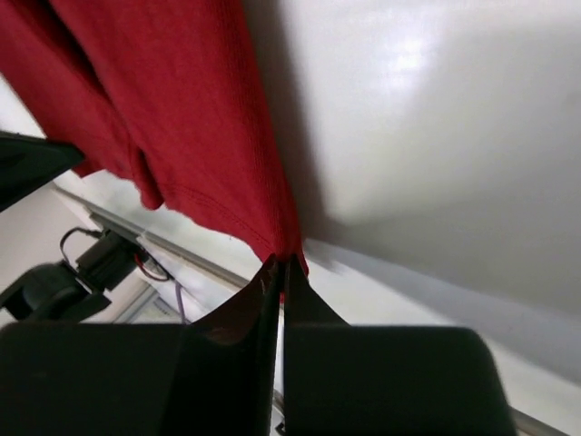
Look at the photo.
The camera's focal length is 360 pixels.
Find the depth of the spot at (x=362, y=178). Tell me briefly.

The spot at (x=362, y=178) lies at roughly 10.6 cm from the camera.

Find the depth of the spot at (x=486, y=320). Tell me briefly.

The spot at (x=486, y=320) lies at roughly 11.8 cm from the camera.

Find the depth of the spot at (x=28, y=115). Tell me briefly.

The spot at (x=28, y=115) lies at roughly 36.1 cm from the camera.

